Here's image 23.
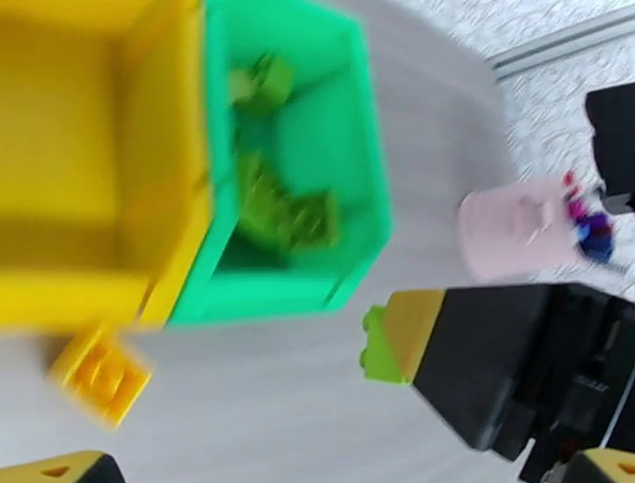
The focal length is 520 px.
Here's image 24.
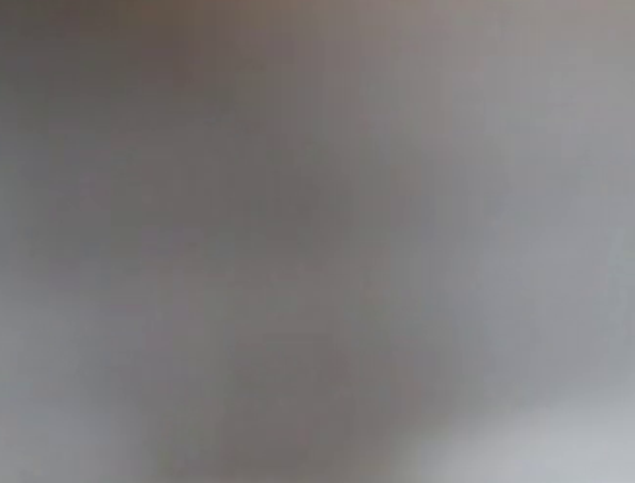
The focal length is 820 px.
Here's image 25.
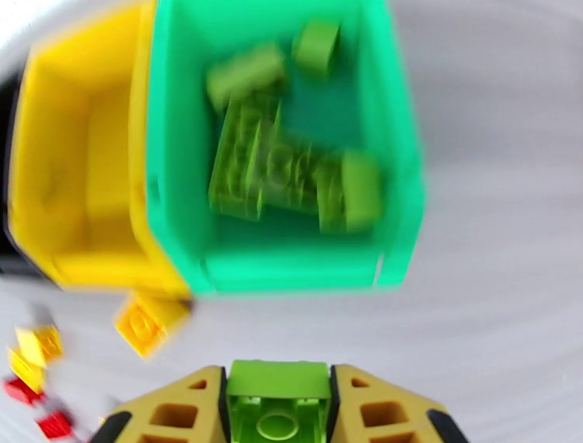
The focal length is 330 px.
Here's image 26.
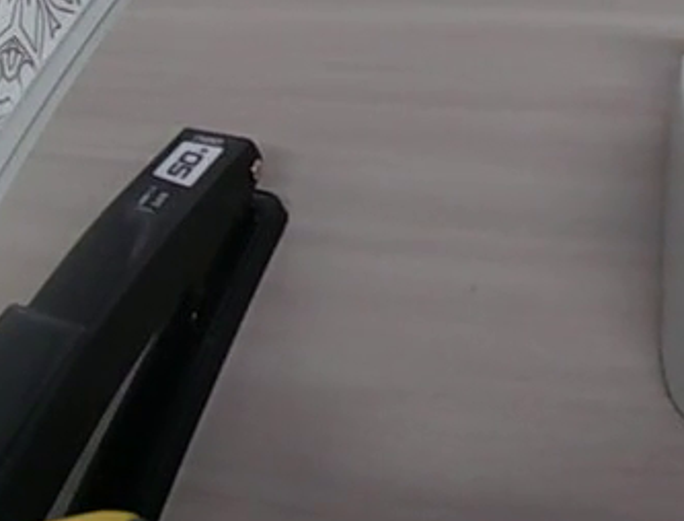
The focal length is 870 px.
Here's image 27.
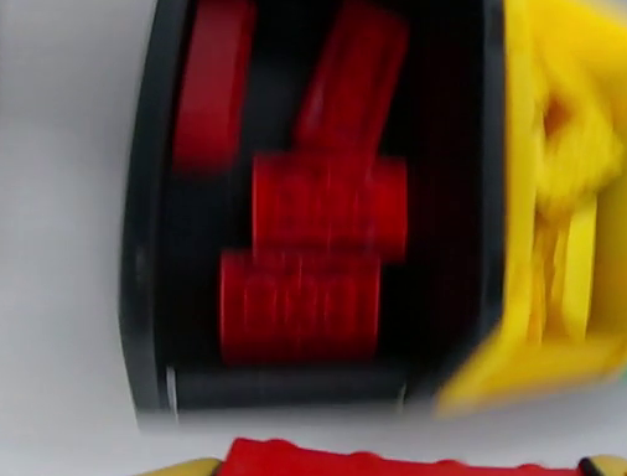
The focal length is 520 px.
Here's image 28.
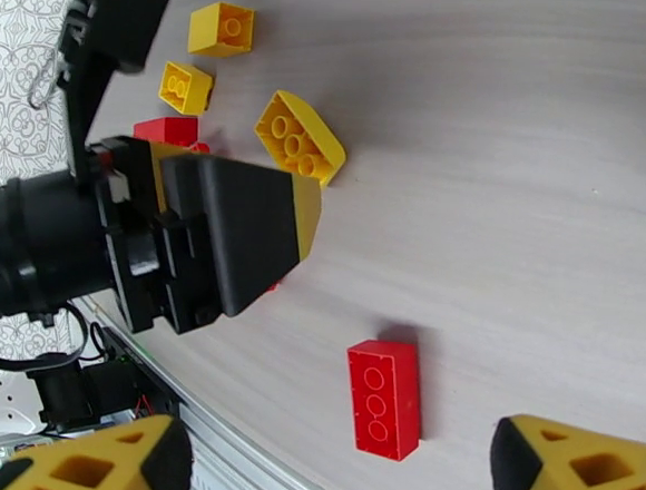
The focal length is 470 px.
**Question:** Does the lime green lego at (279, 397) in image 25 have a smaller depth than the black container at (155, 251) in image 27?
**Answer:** yes

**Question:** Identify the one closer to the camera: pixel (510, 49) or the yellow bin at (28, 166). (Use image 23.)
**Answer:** the yellow bin at (28, 166)

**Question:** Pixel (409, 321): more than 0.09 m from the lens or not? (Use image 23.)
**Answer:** yes

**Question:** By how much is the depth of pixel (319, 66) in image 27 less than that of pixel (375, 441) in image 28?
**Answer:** 0.037 m

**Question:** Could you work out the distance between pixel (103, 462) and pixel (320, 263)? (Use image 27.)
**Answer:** 0.127 m

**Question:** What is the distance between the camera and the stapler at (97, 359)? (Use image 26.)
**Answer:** 0.176 m

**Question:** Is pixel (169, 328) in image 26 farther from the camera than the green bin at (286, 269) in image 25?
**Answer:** yes

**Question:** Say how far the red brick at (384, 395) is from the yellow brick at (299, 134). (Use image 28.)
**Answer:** 0.149 m

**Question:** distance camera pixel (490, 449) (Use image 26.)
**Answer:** 0.202 m

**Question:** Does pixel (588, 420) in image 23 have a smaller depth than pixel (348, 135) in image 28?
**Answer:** yes

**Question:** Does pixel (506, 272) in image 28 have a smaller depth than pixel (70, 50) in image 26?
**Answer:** yes

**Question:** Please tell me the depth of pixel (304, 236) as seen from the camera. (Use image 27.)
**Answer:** 0.198 m

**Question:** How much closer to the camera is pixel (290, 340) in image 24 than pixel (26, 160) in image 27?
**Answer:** 0.072 m

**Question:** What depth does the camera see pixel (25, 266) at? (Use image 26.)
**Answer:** 0.264 m

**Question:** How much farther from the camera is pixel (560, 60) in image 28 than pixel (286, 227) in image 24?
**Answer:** 0.059 m

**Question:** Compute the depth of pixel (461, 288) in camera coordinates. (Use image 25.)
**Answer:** 0.196 m

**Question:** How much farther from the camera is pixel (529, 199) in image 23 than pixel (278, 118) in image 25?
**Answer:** 0.257 m

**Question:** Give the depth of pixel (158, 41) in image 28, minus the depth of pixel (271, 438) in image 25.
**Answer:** 0.337 m

